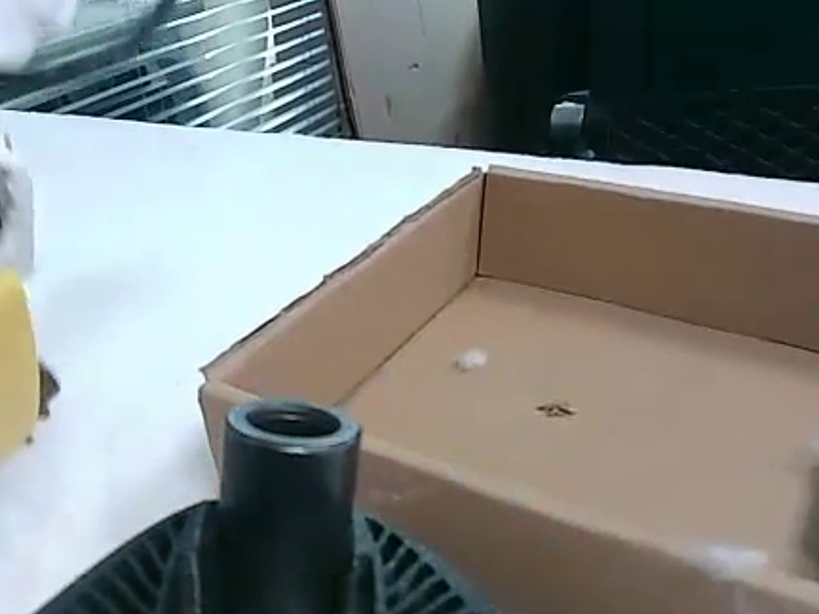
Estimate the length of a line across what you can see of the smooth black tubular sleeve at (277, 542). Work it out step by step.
Actual size ~ 1.9 cm
Edges: (216, 535), (352, 552)
Size in the image = sqrt((352 - 216)**2 + (552 - 535)**2) = 137 px
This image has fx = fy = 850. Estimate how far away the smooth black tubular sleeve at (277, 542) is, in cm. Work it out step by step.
Distance = focal length * actual size / size in the image = 850 * 1.9 / 137 = 11.8 cm
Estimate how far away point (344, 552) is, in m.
0.121
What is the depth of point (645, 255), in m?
0.285
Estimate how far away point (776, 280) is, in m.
0.265
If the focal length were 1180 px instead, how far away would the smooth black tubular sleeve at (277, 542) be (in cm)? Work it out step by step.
Distance = focal length * actual size / size in the image = 1180 * 1.9 / 137 = 16.4 cm
